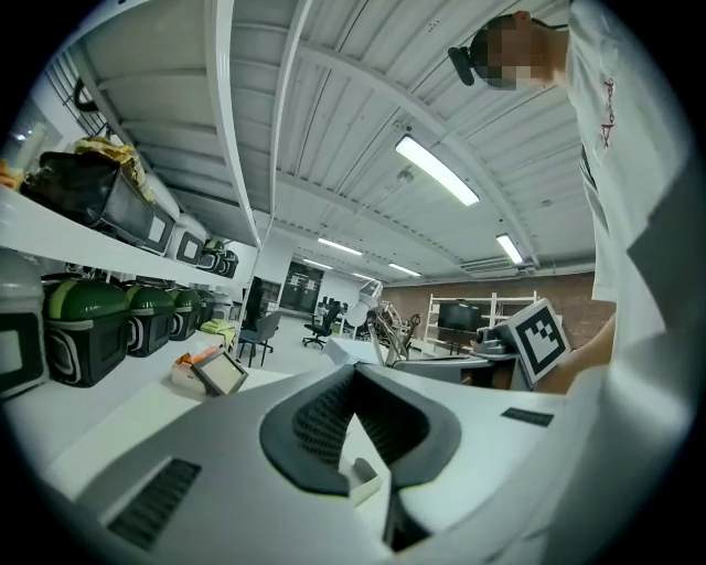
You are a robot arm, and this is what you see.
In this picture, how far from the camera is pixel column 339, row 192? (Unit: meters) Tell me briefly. 2.67 m or so.
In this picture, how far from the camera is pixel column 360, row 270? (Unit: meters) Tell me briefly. 4.80 m or so.
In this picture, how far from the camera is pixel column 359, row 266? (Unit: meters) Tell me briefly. 4.80 m or so.
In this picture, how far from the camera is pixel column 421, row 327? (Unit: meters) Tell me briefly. 4.66 m or so.
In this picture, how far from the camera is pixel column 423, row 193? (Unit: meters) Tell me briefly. 2.25 m or so.
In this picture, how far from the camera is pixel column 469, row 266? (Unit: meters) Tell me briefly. 3.88 m or so.
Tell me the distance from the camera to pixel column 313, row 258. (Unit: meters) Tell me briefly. 4.70 m.
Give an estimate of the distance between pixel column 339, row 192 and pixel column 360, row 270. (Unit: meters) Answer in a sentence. It comes to 2.52 m.
